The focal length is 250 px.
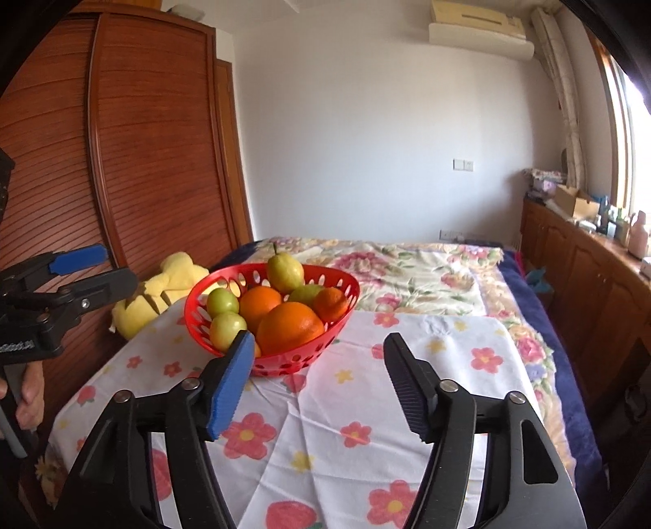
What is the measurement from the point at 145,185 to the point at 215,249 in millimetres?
523

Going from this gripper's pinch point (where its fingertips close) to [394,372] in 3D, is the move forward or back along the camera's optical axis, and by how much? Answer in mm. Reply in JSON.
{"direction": "back", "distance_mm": 31}

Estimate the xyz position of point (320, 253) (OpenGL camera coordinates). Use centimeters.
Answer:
(1.1, 8.1, -132.3)

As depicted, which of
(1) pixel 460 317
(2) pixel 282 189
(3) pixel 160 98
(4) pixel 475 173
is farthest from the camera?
(2) pixel 282 189

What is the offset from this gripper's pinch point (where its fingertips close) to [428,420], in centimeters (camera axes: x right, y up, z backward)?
(3.4, -1.2, 6.5)

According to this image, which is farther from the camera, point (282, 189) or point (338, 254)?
point (282, 189)

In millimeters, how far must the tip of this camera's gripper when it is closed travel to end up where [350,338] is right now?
261

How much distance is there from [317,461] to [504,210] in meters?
2.193

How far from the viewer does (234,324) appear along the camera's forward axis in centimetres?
29.4

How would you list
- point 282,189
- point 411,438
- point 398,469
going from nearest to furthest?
point 398,469 → point 411,438 → point 282,189

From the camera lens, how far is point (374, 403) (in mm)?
261

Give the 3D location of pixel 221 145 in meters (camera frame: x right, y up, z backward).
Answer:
(-0.514, 0.649, -1.135)

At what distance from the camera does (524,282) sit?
0.876 m

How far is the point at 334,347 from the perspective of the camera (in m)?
0.361

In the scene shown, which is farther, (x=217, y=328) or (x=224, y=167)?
(x=224, y=167)

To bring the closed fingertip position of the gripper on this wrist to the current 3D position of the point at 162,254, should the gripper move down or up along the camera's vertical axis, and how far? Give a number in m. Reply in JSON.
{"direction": "up", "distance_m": 0.096}

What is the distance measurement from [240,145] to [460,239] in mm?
2165

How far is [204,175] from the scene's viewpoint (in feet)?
3.524

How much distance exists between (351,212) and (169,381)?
1.976 meters

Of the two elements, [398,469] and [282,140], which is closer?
[398,469]

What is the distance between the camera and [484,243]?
5.774 feet

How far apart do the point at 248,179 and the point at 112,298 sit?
7.830ft

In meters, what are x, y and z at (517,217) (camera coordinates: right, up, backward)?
(1.673, 0.433, -1.582)

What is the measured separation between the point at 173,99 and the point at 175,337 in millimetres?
1028

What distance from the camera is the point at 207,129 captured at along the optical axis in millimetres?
1029

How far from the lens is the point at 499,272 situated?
3.177ft

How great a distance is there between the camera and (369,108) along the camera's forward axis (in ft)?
5.358
